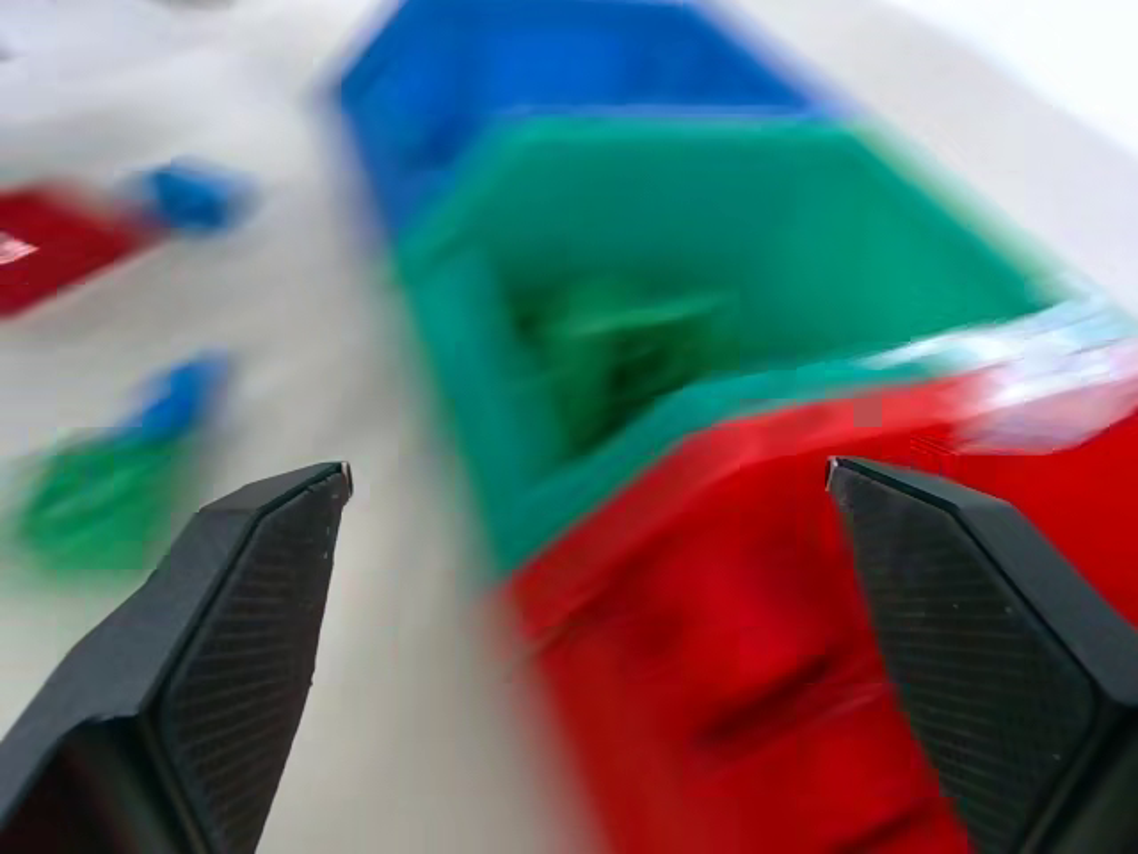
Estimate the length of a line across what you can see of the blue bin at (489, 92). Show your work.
Physical size ≈ 16.5 cm
Opposite edges: (352, 130), (728, 28)
Size in pixels = √((728 - 352)² + (130 - 28)²) = 390 px
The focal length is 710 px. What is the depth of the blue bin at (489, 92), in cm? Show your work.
Distance from the camera = focal length · physical size / size in pixels = 710 · 16.5 / 390 = 30.0 cm
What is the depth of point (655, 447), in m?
0.145
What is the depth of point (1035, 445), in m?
0.180
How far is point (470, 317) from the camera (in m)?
0.194
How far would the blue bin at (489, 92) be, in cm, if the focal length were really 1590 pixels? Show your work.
Distance from the camera = focal length · physical size / size in pixels = 1590 · 16.5 / 390 = 67.3 cm
